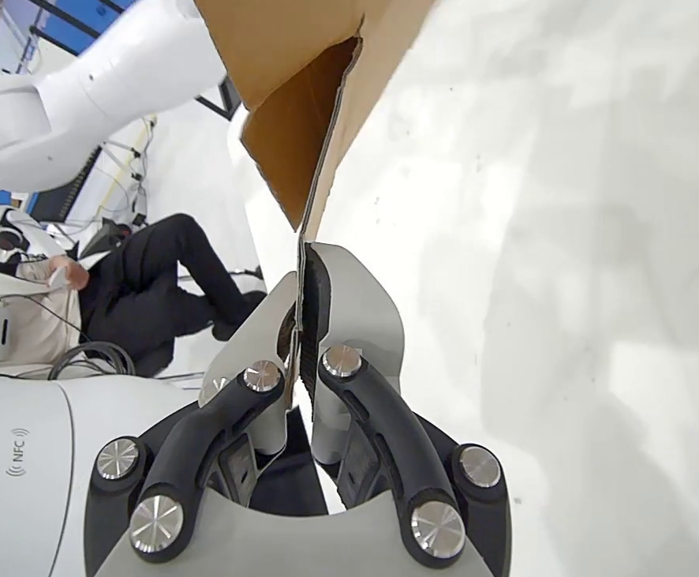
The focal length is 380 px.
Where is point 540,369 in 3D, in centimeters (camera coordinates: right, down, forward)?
(10.8, 4.8, 23.2)

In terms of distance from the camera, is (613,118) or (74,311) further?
(74,311)

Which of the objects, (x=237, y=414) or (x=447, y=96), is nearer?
(x=237, y=414)

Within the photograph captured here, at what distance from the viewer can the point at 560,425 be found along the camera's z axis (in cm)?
21.9

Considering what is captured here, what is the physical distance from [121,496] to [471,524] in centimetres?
6.1

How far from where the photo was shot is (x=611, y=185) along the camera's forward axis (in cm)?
22.7

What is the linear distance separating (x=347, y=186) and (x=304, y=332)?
28.8 cm

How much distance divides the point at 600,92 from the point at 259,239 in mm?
369

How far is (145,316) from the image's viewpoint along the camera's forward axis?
3.414 feet

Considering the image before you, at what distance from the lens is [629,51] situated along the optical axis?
0.232m

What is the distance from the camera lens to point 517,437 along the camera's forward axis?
231 mm

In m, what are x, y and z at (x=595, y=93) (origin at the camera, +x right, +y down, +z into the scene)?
(0.157, -0.125, 0.242)

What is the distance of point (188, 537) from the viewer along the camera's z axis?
56 millimetres

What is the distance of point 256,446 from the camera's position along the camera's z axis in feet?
0.277

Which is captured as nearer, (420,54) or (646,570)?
(646,570)

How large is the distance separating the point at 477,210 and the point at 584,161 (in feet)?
0.238

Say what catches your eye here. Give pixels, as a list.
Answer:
- cardboard [319,16]

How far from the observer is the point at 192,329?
3.547ft
